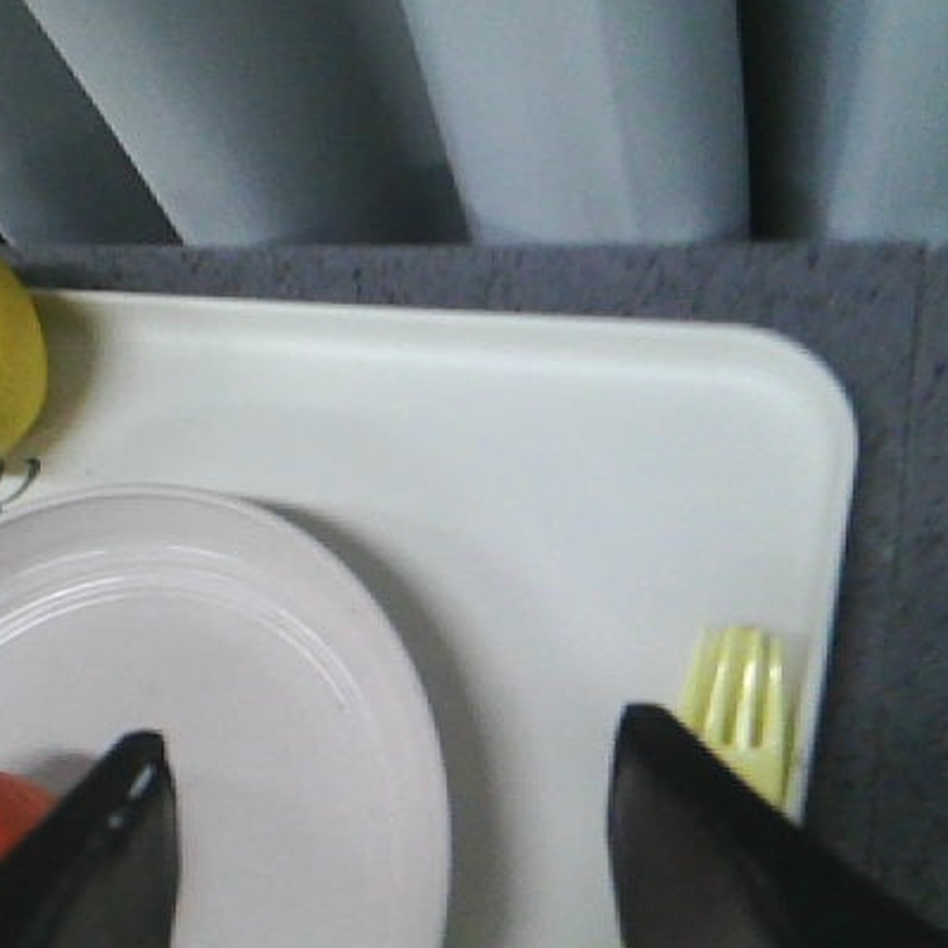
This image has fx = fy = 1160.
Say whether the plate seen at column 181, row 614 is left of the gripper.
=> yes
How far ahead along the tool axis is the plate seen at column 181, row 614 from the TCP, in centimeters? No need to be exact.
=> 18 centimeters
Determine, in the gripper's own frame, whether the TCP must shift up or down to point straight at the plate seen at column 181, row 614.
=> down
